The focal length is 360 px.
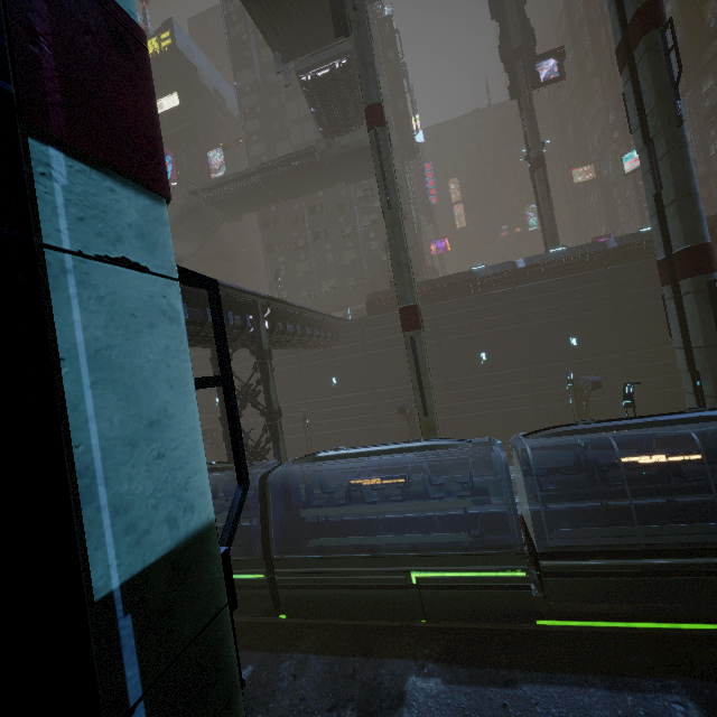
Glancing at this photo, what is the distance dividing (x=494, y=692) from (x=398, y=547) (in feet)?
14.8

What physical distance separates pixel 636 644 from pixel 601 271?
73.1 feet

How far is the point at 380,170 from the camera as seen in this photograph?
1565 cm

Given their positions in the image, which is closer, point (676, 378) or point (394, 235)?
point (394, 235)

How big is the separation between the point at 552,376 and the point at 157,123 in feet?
92.8

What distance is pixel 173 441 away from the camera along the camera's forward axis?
199 cm

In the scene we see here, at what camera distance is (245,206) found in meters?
36.7

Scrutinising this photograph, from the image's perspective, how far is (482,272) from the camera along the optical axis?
90.5 ft

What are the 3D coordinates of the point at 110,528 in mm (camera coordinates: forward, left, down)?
(1578, 1092, 747)

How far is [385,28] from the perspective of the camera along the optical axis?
40031mm

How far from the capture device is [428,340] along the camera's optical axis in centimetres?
2811

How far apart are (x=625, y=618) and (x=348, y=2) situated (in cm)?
2557

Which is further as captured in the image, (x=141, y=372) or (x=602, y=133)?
(x=602, y=133)

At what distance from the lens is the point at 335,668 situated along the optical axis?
36.3 ft

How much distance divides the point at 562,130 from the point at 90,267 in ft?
311

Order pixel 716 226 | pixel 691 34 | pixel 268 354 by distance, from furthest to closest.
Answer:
pixel 691 34 → pixel 716 226 → pixel 268 354

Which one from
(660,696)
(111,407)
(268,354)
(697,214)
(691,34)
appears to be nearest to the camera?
(111,407)

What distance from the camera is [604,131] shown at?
56938mm

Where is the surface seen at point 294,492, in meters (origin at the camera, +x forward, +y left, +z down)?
(14.03, 2.52, 5.24)

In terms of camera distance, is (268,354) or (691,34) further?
(691,34)

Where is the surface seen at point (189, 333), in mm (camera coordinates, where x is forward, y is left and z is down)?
(13602, 6397, -956)

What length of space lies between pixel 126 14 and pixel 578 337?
28899 millimetres

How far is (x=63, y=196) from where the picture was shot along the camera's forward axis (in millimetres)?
1630
